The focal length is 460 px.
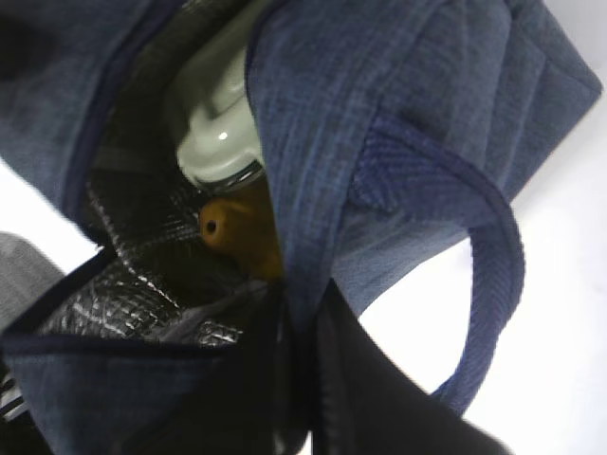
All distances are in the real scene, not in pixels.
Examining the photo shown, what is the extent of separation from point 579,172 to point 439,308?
114 millimetres

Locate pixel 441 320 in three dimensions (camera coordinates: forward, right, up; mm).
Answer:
(300, 87, -71)

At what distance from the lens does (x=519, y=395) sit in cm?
29.2

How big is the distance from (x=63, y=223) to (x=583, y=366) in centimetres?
38.2

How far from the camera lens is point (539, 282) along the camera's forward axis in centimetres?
28.1

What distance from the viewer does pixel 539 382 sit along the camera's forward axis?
11.32 inches

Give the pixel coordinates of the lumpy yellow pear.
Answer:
(238, 238)

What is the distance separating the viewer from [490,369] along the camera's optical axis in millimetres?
295

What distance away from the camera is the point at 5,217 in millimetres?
390

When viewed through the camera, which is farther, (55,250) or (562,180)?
(55,250)

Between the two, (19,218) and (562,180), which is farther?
(19,218)

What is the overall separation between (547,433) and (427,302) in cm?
10.6

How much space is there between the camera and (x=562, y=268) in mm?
276

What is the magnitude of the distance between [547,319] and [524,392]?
1.93 inches

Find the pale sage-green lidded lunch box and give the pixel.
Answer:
(219,133)

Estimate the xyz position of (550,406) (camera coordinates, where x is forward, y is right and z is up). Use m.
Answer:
(0.287, 0.150, -0.120)

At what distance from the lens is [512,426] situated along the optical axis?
0.295m

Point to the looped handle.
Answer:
(484, 285)

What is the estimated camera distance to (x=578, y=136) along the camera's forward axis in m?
0.266
